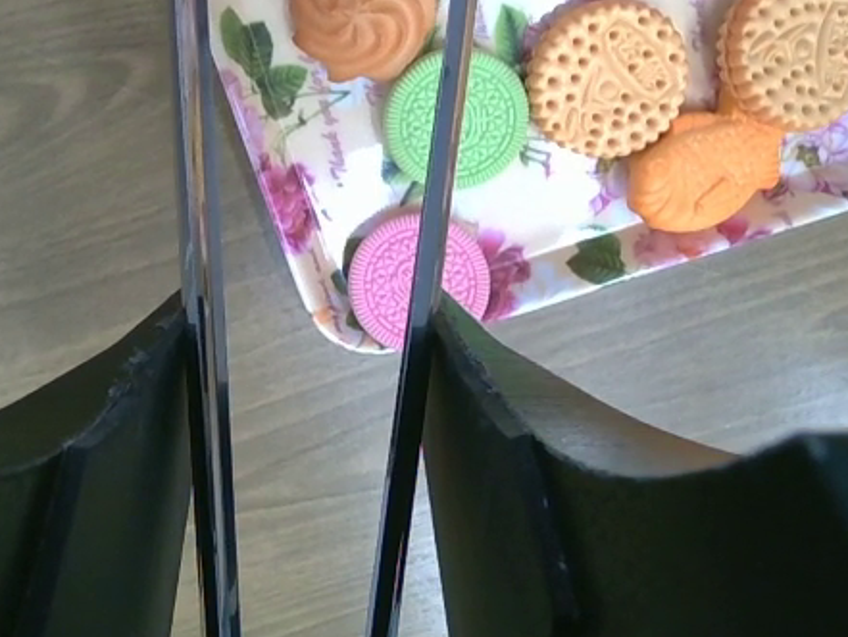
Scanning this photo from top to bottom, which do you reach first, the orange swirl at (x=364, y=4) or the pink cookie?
the orange swirl
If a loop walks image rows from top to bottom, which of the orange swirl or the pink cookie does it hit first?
the orange swirl
